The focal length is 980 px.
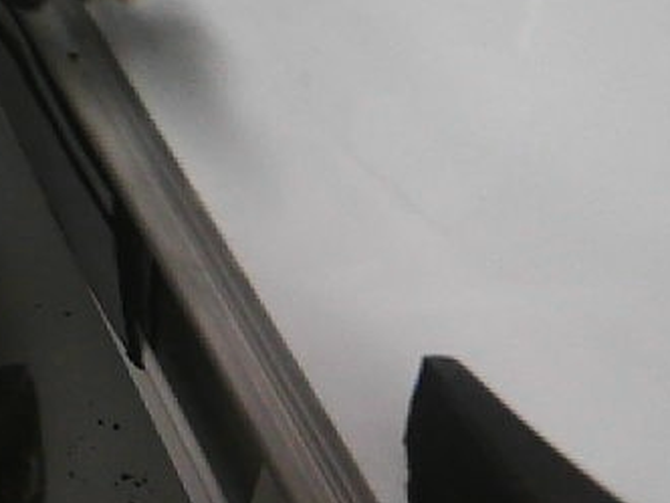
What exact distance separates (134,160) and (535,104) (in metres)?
0.11

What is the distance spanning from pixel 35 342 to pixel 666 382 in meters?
1.06

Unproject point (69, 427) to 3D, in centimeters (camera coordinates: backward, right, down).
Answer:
(-112.6, -30.3, 20.0)

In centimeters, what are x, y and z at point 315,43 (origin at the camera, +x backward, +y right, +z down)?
(-24.6, -0.5, -5.2)

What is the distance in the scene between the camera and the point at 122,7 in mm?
280

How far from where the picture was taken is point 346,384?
0.24 m

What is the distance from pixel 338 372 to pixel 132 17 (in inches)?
4.69

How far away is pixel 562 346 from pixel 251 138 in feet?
0.31

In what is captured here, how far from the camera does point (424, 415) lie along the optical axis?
115mm

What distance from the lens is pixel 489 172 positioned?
0.22m

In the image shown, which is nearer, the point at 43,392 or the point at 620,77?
the point at 620,77

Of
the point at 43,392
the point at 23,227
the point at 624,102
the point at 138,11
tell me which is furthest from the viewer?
the point at 23,227

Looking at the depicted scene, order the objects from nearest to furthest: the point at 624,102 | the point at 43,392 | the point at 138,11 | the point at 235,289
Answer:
the point at 624,102
the point at 235,289
the point at 138,11
the point at 43,392

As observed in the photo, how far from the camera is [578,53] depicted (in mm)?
212

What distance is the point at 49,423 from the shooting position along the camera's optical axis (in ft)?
3.69

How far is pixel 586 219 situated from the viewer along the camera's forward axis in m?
0.21

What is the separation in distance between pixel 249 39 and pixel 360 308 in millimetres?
77

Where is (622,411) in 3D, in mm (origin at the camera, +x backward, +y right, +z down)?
(-205, 56, 31)

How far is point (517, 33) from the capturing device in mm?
219

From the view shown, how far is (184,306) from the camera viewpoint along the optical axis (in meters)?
0.26

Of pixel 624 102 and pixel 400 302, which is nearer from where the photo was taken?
pixel 624 102

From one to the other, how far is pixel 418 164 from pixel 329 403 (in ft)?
0.20
